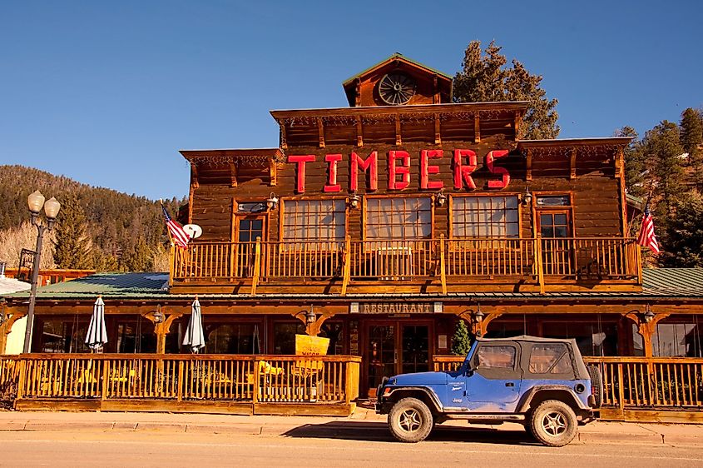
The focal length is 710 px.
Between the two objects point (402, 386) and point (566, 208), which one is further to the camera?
point (566, 208)

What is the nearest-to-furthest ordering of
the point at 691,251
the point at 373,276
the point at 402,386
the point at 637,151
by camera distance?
the point at 402,386
the point at 373,276
the point at 691,251
the point at 637,151

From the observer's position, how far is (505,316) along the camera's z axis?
746 inches

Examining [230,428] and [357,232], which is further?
[357,232]

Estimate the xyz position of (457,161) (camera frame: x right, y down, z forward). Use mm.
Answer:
(2972, -2008, 19750)

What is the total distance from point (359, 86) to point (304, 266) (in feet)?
18.9

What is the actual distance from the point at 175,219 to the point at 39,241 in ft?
22.2

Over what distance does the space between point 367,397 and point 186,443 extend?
26.2 ft

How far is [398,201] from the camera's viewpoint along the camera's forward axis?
1986cm

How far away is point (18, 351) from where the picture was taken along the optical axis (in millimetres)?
25031

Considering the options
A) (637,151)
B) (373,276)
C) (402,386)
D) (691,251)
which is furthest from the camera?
(637,151)

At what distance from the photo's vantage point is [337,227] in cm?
1988

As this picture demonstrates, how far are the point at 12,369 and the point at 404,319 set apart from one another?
975 centimetres

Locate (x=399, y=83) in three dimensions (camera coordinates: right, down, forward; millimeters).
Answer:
(1428, -4443, 20938)

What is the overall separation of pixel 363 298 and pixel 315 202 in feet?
13.1

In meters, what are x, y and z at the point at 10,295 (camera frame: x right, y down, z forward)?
(-8.83, 1.58, 18.33)

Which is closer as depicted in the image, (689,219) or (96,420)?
(96,420)

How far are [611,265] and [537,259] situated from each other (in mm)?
1925

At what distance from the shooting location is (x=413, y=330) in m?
19.3

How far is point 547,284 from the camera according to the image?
17641mm

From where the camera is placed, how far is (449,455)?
10.3 metres

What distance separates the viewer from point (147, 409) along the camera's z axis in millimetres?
15258

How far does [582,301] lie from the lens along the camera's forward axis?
53.9 feet
